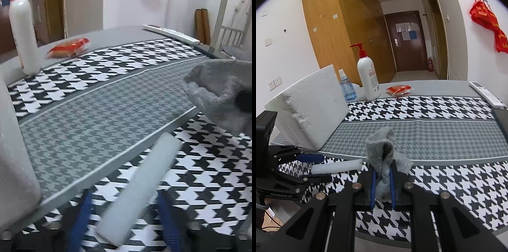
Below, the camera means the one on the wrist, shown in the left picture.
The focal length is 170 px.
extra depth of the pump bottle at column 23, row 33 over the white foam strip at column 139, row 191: 79 mm
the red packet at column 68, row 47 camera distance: 297 mm
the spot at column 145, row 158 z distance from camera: 147 mm
